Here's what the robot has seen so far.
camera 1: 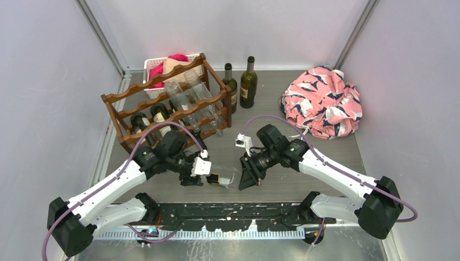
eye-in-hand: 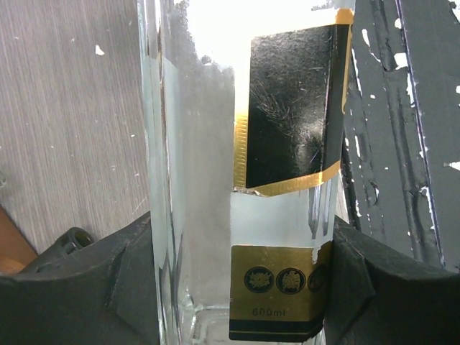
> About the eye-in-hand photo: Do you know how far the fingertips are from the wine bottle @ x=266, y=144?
Approximately 0.061 m.
